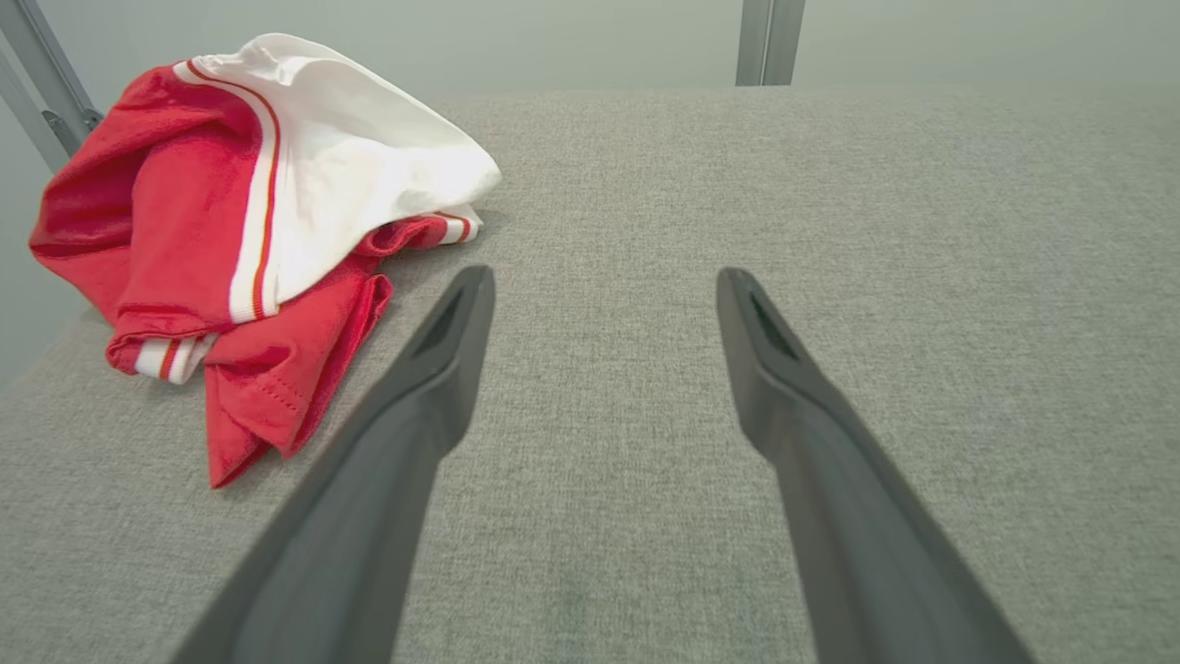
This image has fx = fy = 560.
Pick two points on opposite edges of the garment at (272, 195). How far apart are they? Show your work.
Real size ≈ 15.2 cm
Opposite edges: (126, 372), (374, 74)
Apparent size = √((374 - 126)² + (372 - 74)²) = 388 px
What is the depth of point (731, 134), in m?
0.34
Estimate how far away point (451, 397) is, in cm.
8.1
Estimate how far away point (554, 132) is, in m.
0.36
